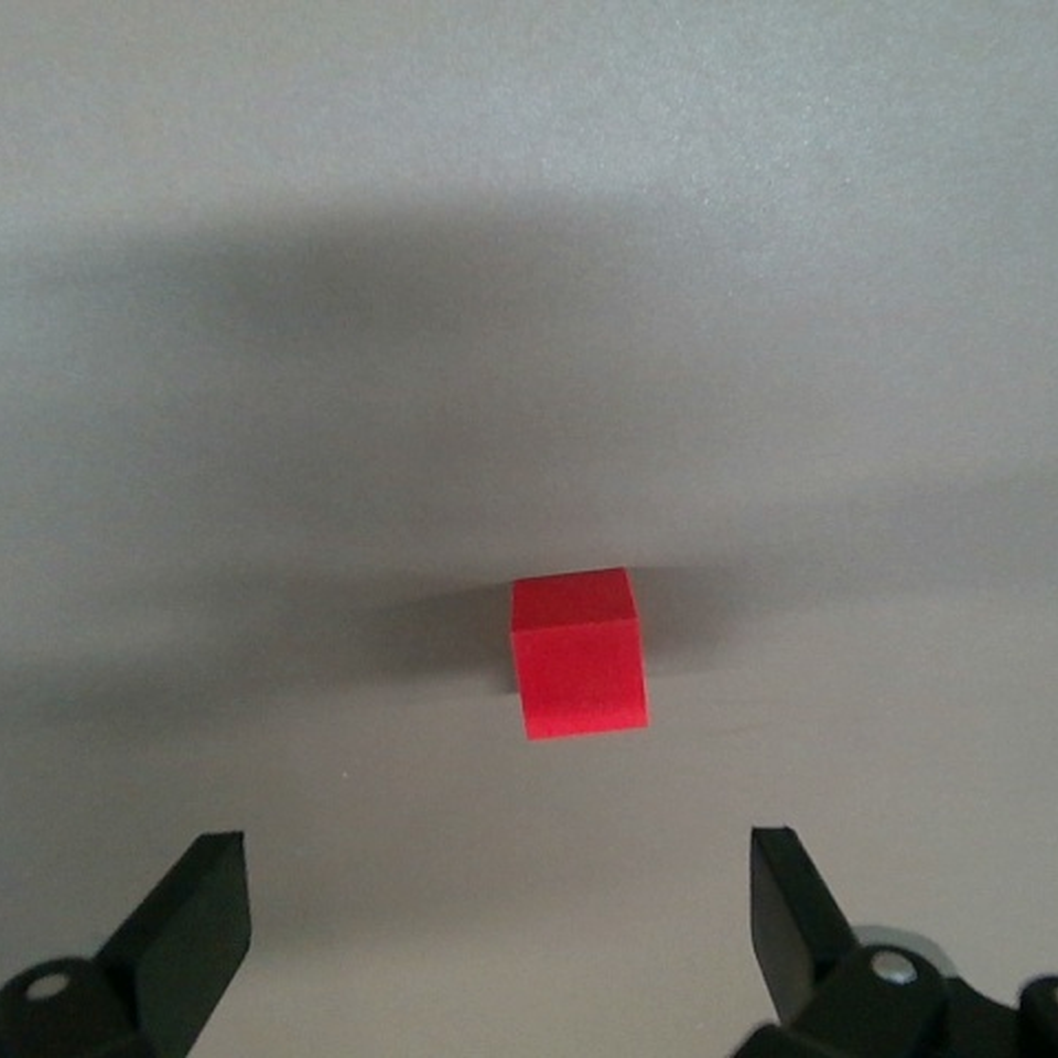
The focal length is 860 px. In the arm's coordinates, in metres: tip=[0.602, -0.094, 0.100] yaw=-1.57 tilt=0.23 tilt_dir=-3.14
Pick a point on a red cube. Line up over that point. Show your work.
Red cube: pixel (578, 651)
Going straight down, the gripper lands at: (513, 654)
Error right in the image: about 0.018 m
Error up in the image: about 0.000 m
Image right, in the arm's axes = (cos(yaw), sin(yaw)) = (cos(-1.57), sin(-1.57)) = (0.001, -1.000)
Image up, in the arm's axes = (-sin(yaw), cos(yaw)) = (1.000, 0.001)
Move = error right * image right + error up * image up = 0.018 * (0.001, -1.000) + 0.000 * (1.000, 0.001) = (0.000, -0.018) m
Target = tip + move = (0.602, -0.094) + (0.000, -0.018) = (0.602, -0.112) m
Length of the move = sqrt(0.000^2 + (-0.018)^2) = 0.018 m
Lined up to begin with (within 0.02 m)? 0.018 < 0.02, so yes
